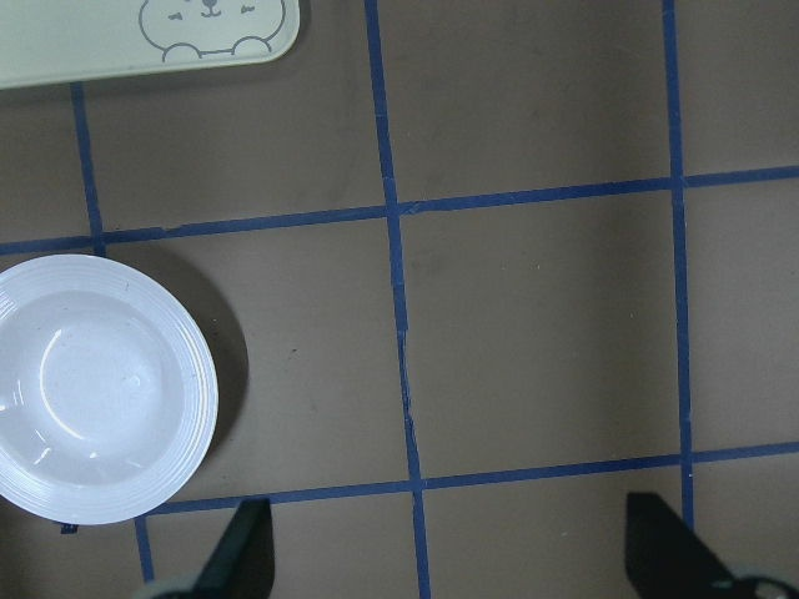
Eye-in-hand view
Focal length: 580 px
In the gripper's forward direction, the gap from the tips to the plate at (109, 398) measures 32 cm.
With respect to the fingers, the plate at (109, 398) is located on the left.
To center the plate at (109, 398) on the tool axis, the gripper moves 26 cm left and 6 cm down.
